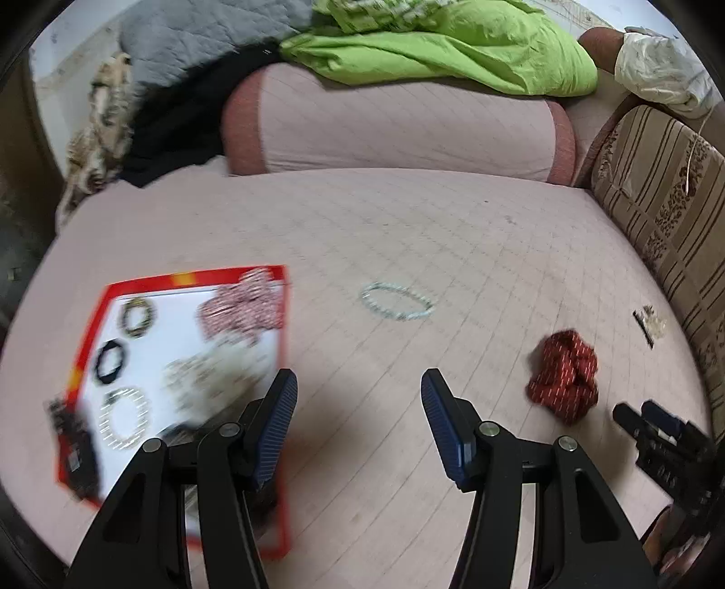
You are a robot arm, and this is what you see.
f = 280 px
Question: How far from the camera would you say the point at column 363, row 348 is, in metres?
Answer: 0.256 m

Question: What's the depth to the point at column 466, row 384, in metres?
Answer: 0.235 m

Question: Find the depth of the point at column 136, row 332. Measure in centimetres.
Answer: 24.2 cm

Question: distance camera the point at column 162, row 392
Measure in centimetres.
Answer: 20.8 cm

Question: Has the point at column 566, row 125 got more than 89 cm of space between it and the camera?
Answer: no

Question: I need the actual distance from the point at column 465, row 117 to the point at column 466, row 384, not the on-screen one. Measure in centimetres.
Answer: 48.2 cm

